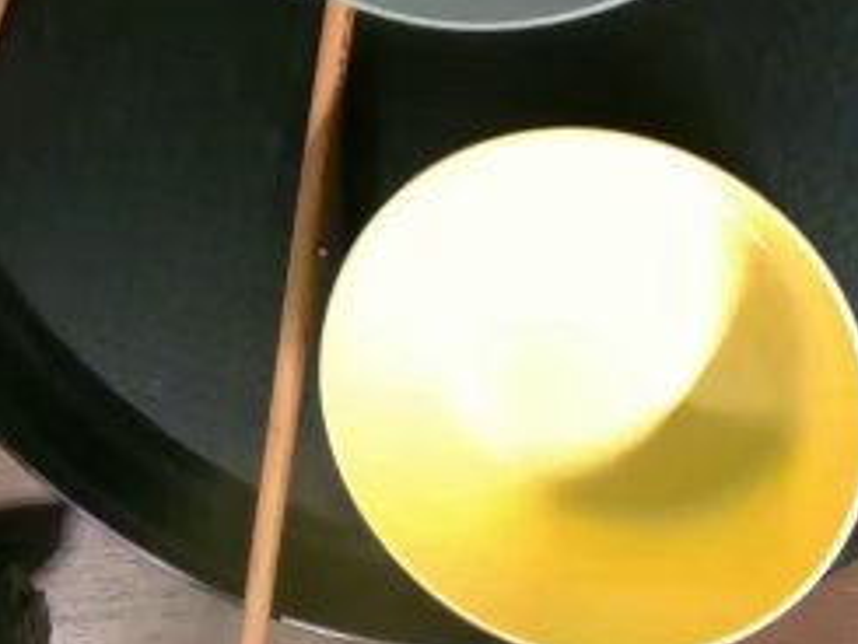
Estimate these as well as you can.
For my lab report, what is the width of the yellow bowl? Give it in centimeters. Just the number.
=> 12.0
